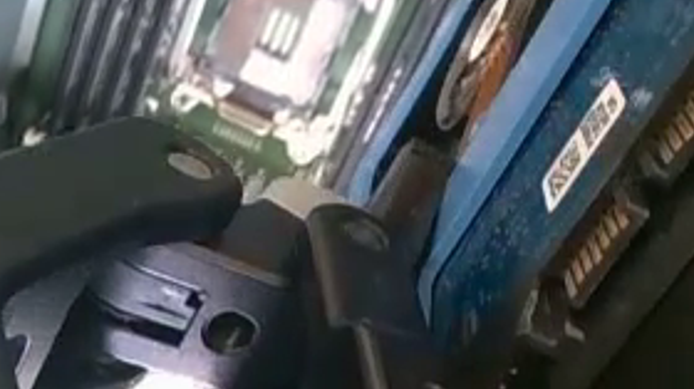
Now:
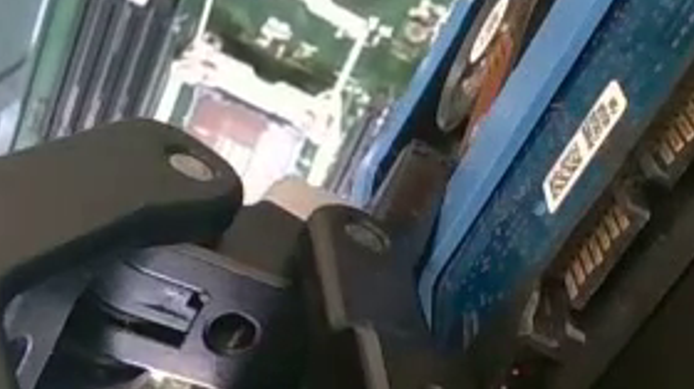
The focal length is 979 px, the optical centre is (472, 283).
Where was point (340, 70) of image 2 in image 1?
out of view
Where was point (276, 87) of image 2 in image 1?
out of view
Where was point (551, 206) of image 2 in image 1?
moved
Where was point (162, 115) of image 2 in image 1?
out of view
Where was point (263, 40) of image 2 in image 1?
out of view
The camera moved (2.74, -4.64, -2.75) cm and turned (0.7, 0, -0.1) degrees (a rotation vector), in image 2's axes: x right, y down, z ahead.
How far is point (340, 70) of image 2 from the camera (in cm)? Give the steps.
Match in image 1: out of view, so can't triangulate
Estimated depth ≈ 42.0 cm
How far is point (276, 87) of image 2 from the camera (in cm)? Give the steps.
Match in image 1: out of view, so can't triangulate
Estimated depth ≈ 42.1 cm
